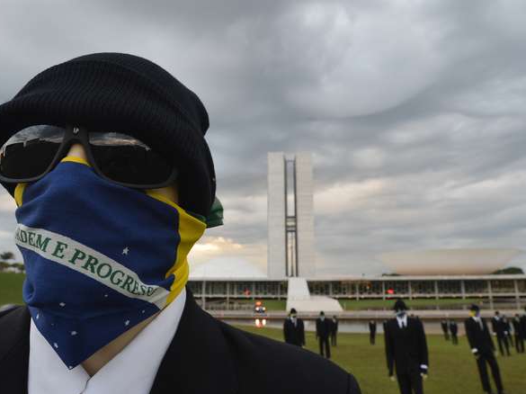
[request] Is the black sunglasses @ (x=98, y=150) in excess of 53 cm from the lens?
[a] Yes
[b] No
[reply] [b]
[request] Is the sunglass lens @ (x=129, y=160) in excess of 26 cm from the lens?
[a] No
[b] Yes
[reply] [b]
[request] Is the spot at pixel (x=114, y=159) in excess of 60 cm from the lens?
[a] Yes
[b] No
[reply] [b]
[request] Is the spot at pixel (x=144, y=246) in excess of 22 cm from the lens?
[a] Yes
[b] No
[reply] [a]
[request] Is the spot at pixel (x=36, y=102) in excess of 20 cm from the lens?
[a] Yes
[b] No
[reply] [a]
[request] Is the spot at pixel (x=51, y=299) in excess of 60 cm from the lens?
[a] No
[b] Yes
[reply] [a]
